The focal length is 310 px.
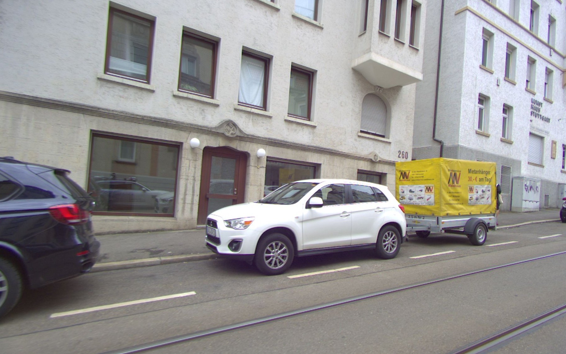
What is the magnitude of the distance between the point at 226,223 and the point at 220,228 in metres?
0.14

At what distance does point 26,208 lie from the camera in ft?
11.1

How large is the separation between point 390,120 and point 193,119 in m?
7.74

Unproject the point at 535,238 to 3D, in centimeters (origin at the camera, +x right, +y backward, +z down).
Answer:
(713, -858, 166)

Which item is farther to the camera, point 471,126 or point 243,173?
point 471,126

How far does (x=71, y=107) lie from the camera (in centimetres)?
687

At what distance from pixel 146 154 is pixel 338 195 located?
28.4 feet

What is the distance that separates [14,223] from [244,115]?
6.42 m

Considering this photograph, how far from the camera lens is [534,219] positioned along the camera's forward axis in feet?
45.2

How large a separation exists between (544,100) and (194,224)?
22.5 metres

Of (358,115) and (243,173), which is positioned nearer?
(243,173)

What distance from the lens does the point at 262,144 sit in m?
9.30

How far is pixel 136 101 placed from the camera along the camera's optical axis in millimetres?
7575

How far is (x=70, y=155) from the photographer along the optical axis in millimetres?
6896

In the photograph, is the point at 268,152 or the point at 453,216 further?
the point at 268,152

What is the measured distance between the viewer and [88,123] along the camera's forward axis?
279 inches

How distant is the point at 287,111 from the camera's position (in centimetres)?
1017

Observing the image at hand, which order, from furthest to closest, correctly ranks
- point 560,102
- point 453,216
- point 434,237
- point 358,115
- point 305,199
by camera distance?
point 560,102 > point 358,115 > point 434,237 > point 453,216 > point 305,199

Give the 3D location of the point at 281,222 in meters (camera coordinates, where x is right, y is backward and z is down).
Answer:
(-0.02, -5.08, 0.72)

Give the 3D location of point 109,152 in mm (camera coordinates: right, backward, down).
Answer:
(-6325, -11264, -849)

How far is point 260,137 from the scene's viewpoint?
9215 millimetres

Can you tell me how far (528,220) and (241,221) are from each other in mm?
14139

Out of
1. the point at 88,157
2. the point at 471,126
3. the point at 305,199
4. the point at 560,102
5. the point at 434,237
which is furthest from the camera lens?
the point at 560,102
